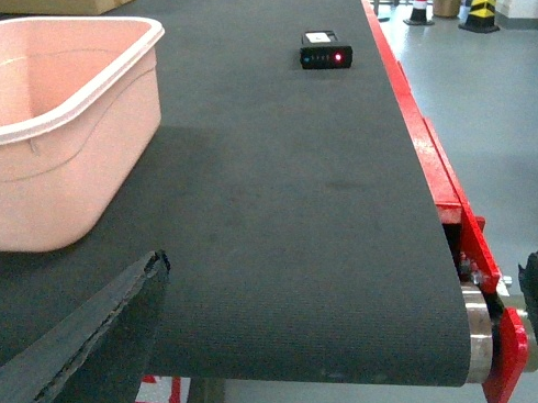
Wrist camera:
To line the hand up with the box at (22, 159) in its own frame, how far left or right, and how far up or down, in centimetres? Shift 22 cm to the left and 9 cm down.
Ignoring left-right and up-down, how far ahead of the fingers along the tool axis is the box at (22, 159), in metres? Roughly 0.21 m.
